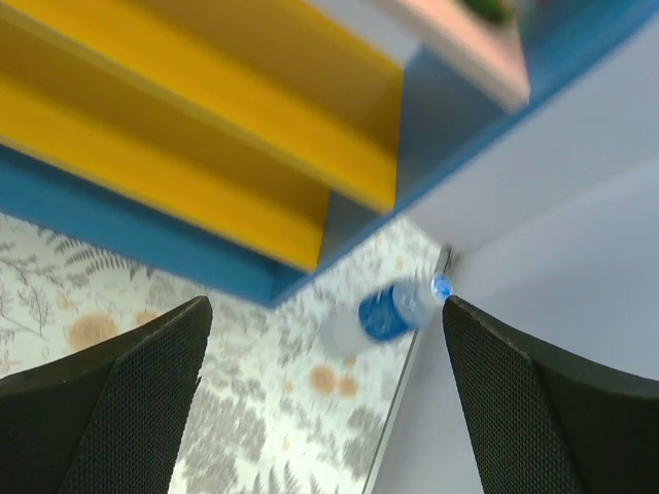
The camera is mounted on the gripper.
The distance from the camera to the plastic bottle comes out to 44.1 centimeters.
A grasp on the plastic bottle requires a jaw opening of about 5.7 centimeters.
